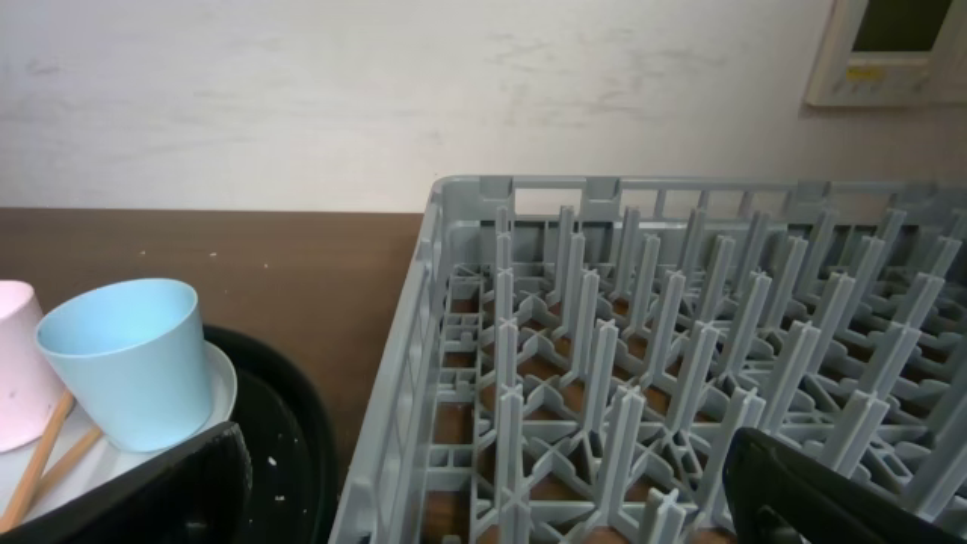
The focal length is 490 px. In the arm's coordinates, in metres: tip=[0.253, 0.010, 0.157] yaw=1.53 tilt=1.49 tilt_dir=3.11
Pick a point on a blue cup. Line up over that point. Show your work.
Blue cup: at (142, 410)
Spot straight below the gripper: below the picture
Error right in the picture ~ -0.189 m
Error up in the picture ~ 0.129 m
Picture right, in the arm's axes = (cos(yaw), sin(yaw)) = (cos(1.53), sin(1.53)) = (0.041, 0.999)
Picture up, in the arm's axes = (-sin(yaw), cos(yaw)) = (-0.999, 0.041)
Move = error right * picture right + error up * picture up = -0.189 * (0.041, 0.999) + 0.129 * (-0.999, 0.041) = (-0.137, -0.184) m
Target = tip + move = (0.253, 0.010) + (-0.137, -0.184) = (0.116, -0.174) m
Length of the move = sqrt((-0.137)**2 + (-0.184)**2) = 0.229 m
Lined up before moving (within 0.02 m)? 0.229 >= 0.02, so no
